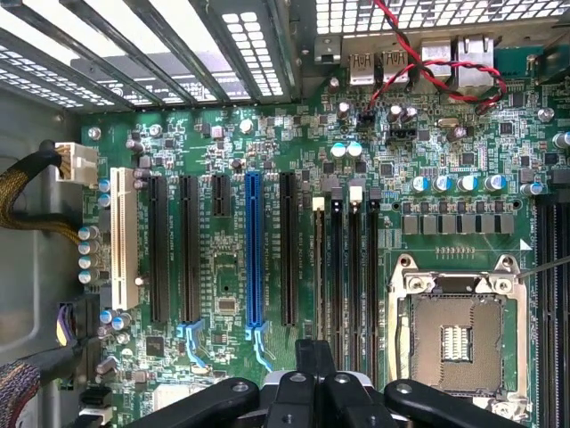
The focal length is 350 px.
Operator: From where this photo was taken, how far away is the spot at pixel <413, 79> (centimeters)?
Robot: 18.9 cm
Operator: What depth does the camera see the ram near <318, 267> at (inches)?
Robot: 8.1 in
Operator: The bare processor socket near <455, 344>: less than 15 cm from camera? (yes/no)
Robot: no
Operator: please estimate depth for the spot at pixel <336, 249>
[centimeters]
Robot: 20.6 cm
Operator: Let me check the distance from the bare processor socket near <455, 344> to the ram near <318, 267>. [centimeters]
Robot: 9.1 cm
